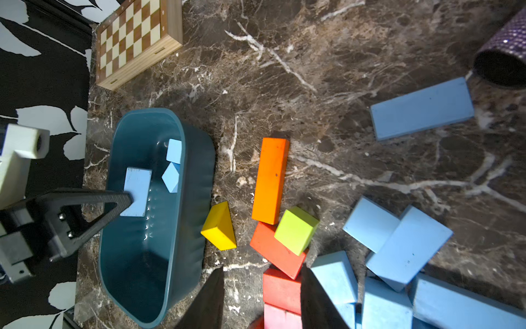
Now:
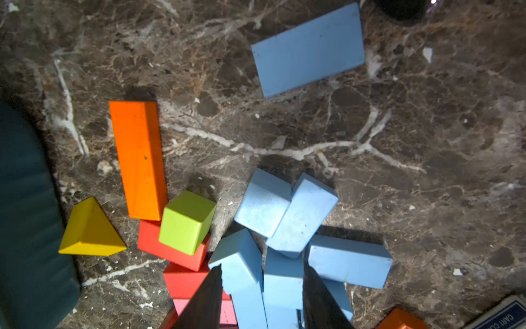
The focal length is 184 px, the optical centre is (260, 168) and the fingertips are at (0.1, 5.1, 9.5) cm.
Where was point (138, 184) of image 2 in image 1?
[265, 193]
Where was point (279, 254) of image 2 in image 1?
[380, 281]
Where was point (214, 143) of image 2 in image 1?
[326, 172]
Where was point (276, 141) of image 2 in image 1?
[383, 175]
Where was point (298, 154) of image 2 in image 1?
[404, 188]
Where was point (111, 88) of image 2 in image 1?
[262, 131]
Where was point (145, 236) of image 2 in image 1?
[258, 237]
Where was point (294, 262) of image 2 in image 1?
[398, 294]
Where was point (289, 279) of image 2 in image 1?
[396, 306]
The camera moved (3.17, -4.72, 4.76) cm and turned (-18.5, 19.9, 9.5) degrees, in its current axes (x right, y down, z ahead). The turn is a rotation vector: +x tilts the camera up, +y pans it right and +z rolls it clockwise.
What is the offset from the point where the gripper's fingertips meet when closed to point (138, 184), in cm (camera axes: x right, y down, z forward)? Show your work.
In image 1: (265, 193)
Lens distortion: small
Without the rotation = (265, 193) rotated by (18.5, -19.9, -9.5) degrees = (198, 137)
Shift in x = 198 - 138 = 60 px
Pixels from centre = 198 - 260 = -62 px
Depth = (focal length * move right - pixels from centre * move ahead) / shift = (184 * 3.17 - (-62) * 4.76) / 60 = (583.28 - (-295.12)) / 60 = 878.4 / 60 = 14.6 cm
Right of the camera ~ -9.7 cm
Down from the camera ~ 1.1 cm
From the fingertips = (right, down, depth) - fingertips = (-9.7, 1.1, 14.6) - (0.1, 5.1, 9.5) = (-9.8, -4.0, 5.1) cm
Between the fingers? no
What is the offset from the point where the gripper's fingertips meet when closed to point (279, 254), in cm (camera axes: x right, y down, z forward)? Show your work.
In image 1: (380, 281)
Lens distortion: small
Without the rotation = (380, 281) rotated by (18.5, -19.9, -9.5) degrees = (304, 190)
Shift in y = 190 - 254 = -64 px
Pixels from centre = 190 - 168 = 22 px
Depth = (focal length * move down - pixels from centre * move ahead) / shift = (184 * (-4.72) - 22 * 4.76) / (-64) = (-868.48 - 104.72) / (-64) = -973.2 / (-64) = 15.2 cm
Right of the camera ~ 1.6 cm
Down from the camera ~ 6.5 cm
From the fingertips = (right, down, depth) - fingertips = (1.6, 6.5, 15.2) - (0.1, 5.1, 9.5) = (1.5, 1.4, 5.7) cm
Between the fingers? no
